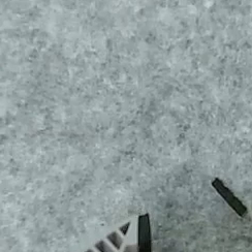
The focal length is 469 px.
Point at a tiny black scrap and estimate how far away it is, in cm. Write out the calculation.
Position in the image: (228, 198)
Edges: (213, 180), (245, 214)
Size in pixels = sqrt((245 - 213)^2 + (214 - 180)^2) = 47 px
Actual size: about 1.3 cm
Distance = focal length * actual size / size in pixels = 469 * 1.3 / 47 = 13.0 cm
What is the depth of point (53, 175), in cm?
13.3
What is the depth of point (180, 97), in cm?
13.7
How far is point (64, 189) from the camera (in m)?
0.133
